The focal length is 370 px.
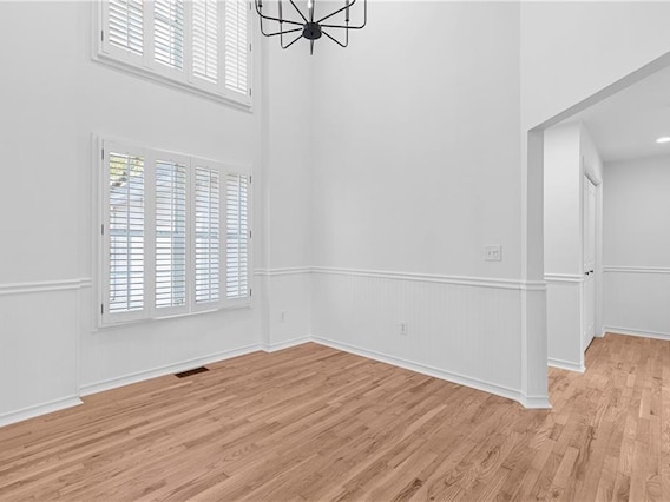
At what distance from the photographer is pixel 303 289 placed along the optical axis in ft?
15.4

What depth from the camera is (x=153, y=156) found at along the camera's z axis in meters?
3.32

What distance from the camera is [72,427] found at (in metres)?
2.47

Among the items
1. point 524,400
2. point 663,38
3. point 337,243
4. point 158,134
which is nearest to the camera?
point 663,38

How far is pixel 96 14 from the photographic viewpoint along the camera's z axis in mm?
2999

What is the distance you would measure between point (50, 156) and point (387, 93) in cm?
312

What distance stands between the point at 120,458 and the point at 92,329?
4.35ft

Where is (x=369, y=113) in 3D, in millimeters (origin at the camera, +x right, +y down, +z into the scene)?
(388, -1539, 4096)

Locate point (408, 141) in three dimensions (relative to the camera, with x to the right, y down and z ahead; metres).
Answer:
(0.75, -1.11, 3.74)

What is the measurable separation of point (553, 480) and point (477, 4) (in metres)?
3.58

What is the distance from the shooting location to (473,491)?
6.10 feet

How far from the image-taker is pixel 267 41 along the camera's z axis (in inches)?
168

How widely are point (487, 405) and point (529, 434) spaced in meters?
0.44

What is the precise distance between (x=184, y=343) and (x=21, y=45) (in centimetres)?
274

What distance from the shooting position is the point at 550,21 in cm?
263

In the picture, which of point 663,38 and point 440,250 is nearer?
point 663,38

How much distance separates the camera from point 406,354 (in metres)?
3.76

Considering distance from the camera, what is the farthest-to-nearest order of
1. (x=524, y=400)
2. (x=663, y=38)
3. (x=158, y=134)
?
(x=158, y=134) → (x=524, y=400) → (x=663, y=38)

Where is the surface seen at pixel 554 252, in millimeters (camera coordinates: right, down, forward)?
(2362, 18, 3965)

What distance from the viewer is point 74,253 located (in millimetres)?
2857

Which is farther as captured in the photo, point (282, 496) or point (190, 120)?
point (190, 120)

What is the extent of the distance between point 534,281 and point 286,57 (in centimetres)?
371

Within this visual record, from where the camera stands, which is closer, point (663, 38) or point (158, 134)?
point (663, 38)
